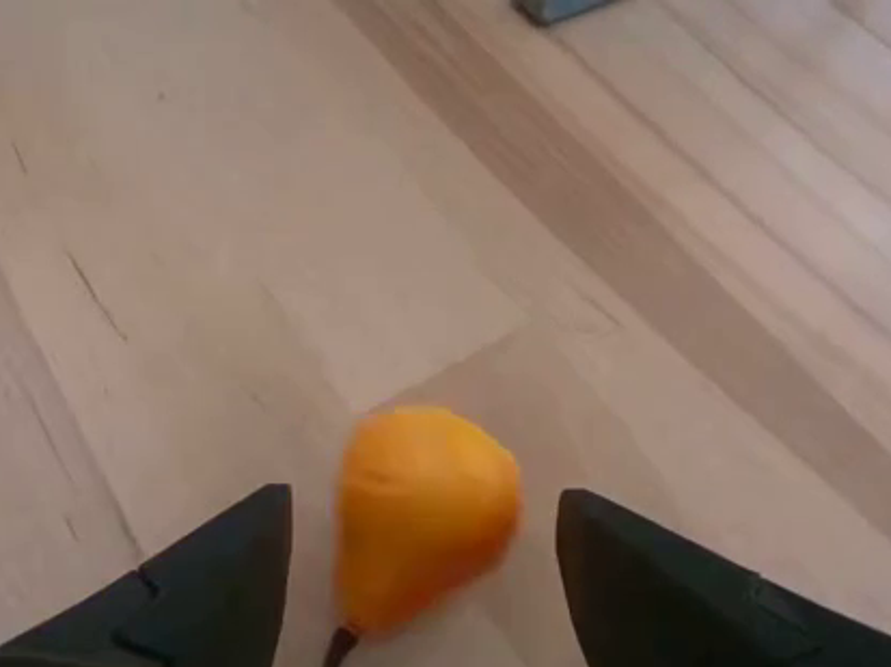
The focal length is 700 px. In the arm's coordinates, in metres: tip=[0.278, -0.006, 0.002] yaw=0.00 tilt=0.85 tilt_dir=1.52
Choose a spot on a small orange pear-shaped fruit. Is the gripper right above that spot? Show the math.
Small orange pear-shaped fruit: at (428, 508)
Going straight down, the gripper lands at: (440, 512)
Gap right in the image: about -0.003 m
Gap up in the image: about -0.001 m
Image right, in the arm's axes = (cos(yaw), sin(yaw)) = (cos(0.00), sin(0.00)) = (1.000, 0.000)
Image up, in the arm's axes = (-sin(yaw), cos(yaw)) = (0.000, 1.000)
Move = gap right * image right + gap up * image up = -0.003 * (1.000, 0.000) + (-0.001) * (0.000, 1.000) = (-0.003, -0.001) m
Goal = tip + move = (0.278, -0.006) + (-0.003, -0.001) = (0.275, -0.007) m
Length of the move = sqrt((-0.003)^2 + (-0.001)^2) = 0.003 m
Lined up (within 0.02 m)? 0.003 < 0.02, so yes
